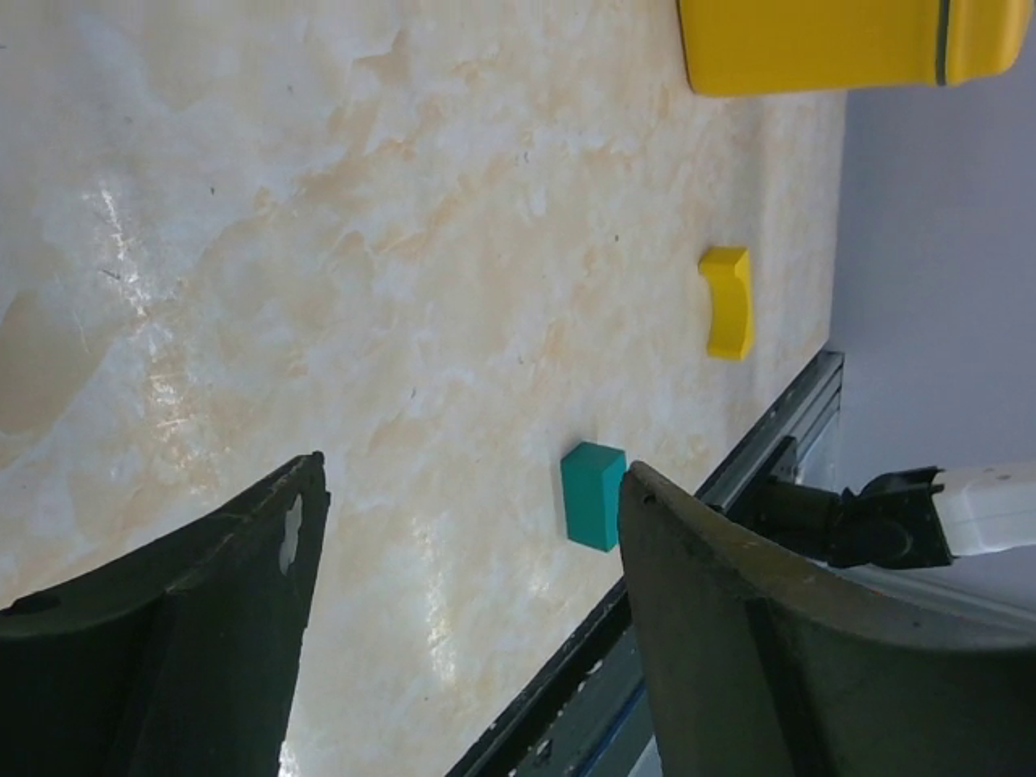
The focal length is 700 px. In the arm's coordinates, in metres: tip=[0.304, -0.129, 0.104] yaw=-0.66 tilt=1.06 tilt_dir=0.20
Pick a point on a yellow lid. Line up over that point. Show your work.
Yellow lid: pixel (976, 33)
Where the gripper would land: (232, 423)
Offset right in the image ≈ 0.304 m
Offset up in the image ≈ 0.158 m
Image right, in the arm's axes = (cos(yaw), sin(yaw)) = (cos(-0.66), sin(-0.66)) = (0.790, -0.613)
Image up, in the arm's axes = (-sin(yaw), cos(yaw)) = (0.613, 0.790)
Move = offset right * image right + offset up * image up = 0.304 * (0.790, -0.613) + 0.158 * (0.613, 0.790) = (0.337, -0.062) m
Goal = tip + move = (0.304, -0.129) + (0.337, -0.062) = (0.641, -0.191) m
Length of the move = sqrt(0.337^2 + (-0.062)^2) = 0.343 m
Already lined up (within 0.02 m)? 0.343 >= 0.02, so no
